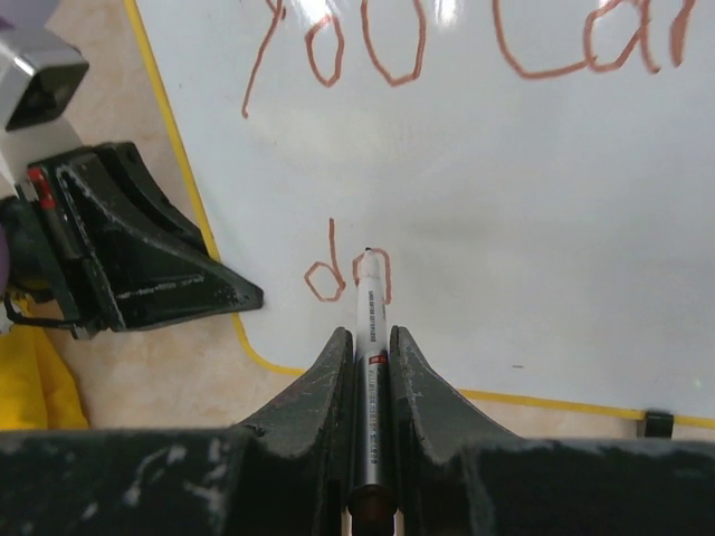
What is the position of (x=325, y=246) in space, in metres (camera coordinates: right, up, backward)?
(-0.016, 0.012, -0.261)

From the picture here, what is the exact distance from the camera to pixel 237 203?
10.38 inches

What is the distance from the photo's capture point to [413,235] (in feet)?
0.784

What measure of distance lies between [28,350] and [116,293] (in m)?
0.157

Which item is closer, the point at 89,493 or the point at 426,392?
the point at 89,493

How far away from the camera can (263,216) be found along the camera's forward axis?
26.3 centimetres

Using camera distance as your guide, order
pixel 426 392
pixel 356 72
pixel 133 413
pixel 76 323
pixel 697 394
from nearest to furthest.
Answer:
pixel 426 392, pixel 356 72, pixel 697 394, pixel 76 323, pixel 133 413

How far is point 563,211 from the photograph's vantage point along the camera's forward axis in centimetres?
20.7

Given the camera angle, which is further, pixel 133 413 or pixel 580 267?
pixel 133 413

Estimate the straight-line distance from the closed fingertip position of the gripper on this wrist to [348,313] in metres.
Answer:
0.132

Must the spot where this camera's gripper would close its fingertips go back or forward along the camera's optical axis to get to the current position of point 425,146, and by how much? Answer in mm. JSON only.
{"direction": "forward", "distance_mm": 65}

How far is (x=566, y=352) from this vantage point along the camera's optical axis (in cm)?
24.5

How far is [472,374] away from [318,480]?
0.227 metres

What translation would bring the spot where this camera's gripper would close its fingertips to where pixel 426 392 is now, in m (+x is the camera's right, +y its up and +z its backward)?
(0.007, -0.003, 0.055)

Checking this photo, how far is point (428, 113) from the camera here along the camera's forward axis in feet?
0.672

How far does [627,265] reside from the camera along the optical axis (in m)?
0.211

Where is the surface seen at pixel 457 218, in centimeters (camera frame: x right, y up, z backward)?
(4.8, 2.4, -22.7)

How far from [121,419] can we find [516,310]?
12.17 inches

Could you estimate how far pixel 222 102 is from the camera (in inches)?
9.20

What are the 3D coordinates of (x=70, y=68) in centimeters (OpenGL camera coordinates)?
(-14.5, 10.1, -25.4)

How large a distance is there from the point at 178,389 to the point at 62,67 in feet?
0.750

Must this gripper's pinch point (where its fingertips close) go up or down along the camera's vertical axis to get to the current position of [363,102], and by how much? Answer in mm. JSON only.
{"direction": "up", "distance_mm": 94}

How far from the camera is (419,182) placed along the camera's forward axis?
0.733ft

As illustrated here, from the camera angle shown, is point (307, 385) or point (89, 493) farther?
point (307, 385)

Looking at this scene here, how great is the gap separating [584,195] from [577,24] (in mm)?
68

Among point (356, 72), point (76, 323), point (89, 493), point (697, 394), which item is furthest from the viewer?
point (76, 323)

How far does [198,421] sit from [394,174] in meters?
0.244
